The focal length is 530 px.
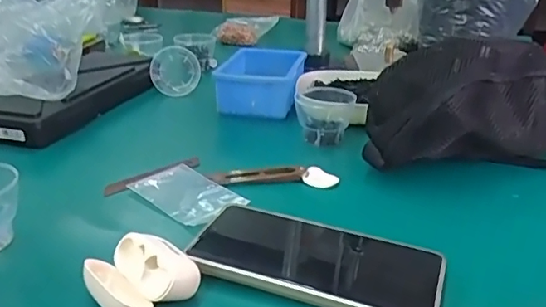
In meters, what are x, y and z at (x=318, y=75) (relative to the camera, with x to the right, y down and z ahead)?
(0.061, -0.105, 0.721)

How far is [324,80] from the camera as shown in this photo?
2.366ft

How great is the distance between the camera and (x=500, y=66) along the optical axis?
52.0 centimetres

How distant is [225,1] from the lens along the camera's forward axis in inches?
109.60

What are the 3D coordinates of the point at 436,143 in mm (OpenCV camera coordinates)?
(149, -9, 484)

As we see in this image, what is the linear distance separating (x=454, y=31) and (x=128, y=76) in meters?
0.498

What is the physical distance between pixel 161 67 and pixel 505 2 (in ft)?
1.720

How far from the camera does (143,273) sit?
0.331m

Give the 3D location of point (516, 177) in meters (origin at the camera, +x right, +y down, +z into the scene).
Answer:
(0.230, 0.022, 0.505)

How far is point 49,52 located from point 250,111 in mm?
229

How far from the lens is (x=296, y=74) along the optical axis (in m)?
0.705

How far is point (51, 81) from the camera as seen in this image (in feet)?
1.920

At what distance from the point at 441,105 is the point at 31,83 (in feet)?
1.406

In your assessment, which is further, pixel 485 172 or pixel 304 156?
pixel 304 156

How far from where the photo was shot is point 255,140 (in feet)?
2.147

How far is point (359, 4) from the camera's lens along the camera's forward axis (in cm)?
98.0

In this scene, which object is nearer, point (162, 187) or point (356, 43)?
point (162, 187)

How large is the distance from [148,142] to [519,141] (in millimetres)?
419

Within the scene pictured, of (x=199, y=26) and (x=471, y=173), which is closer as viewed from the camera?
(x=471, y=173)

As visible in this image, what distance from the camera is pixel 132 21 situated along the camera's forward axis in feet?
3.781

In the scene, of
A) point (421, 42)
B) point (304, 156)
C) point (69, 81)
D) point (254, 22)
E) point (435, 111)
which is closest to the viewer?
point (435, 111)

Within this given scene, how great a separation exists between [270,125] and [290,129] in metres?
0.026

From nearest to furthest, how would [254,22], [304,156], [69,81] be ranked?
[69,81], [304,156], [254,22]
